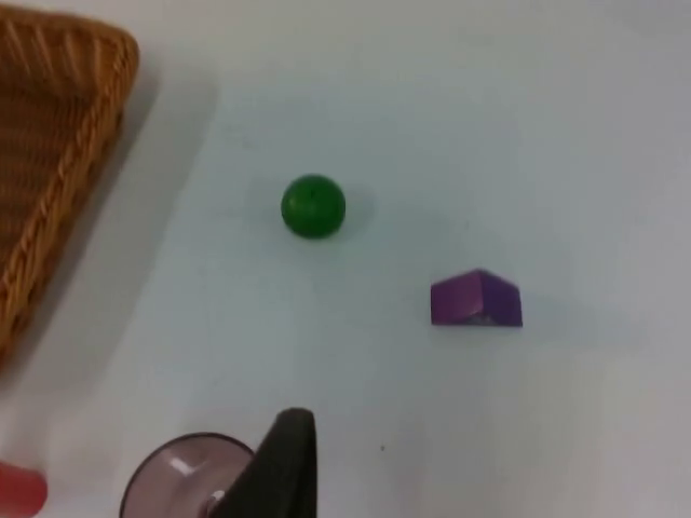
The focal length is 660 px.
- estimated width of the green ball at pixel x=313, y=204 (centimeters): 4
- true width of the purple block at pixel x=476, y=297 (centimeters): 3
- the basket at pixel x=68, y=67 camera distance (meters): 0.49
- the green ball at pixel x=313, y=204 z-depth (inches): 17
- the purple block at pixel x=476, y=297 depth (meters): 0.41
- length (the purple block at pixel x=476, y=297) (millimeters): 58
